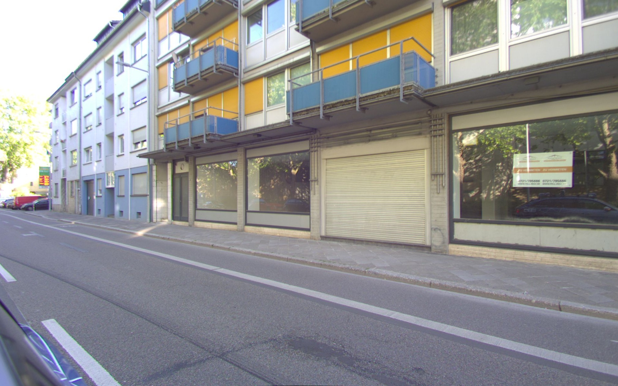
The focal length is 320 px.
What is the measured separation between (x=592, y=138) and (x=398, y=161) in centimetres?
535

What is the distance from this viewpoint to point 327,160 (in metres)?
10.3

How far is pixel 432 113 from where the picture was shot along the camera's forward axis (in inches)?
317

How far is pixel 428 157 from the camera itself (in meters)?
8.18

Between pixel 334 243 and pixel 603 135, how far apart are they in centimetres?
771

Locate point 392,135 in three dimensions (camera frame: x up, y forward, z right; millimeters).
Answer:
(1496, 8756, 2408)

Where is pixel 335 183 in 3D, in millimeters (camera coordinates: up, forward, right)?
(261, 10180, 995)

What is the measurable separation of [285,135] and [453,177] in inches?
231

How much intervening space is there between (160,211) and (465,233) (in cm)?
1641

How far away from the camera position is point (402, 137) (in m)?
8.62

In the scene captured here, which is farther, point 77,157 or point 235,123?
point 77,157

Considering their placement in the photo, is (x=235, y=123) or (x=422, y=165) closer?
(x=422, y=165)

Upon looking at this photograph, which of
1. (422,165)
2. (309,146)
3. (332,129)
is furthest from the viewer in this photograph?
(309,146)

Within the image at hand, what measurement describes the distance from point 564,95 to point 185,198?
1518 centimetres

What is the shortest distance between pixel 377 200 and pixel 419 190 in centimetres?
126

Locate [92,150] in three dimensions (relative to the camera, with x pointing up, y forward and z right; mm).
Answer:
(3373, 26562, -17487)

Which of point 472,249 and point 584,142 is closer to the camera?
point 472,249

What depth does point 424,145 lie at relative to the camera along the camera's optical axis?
325 inches

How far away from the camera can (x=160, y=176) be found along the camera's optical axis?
18.6 metres

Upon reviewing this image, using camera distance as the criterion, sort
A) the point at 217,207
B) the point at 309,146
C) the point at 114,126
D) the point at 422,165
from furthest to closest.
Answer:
the point at 114,126
the point at 217,207
the point at 309,146
the point at 422,165

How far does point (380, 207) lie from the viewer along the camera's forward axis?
357 inches

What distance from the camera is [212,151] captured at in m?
14.4

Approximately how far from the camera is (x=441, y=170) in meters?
7.86
